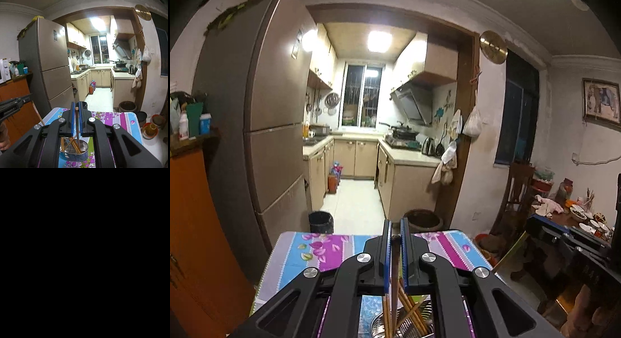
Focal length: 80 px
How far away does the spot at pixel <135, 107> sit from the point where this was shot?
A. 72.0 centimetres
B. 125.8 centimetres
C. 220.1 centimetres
B
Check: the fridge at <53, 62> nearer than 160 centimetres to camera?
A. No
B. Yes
B
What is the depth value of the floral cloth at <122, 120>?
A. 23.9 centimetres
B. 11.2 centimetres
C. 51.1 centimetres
C
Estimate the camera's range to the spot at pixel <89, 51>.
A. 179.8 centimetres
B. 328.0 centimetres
B
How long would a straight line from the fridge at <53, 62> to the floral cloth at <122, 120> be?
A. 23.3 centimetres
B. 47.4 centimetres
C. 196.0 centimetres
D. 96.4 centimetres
D
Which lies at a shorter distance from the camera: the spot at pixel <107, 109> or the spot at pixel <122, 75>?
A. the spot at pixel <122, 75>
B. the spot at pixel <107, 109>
A
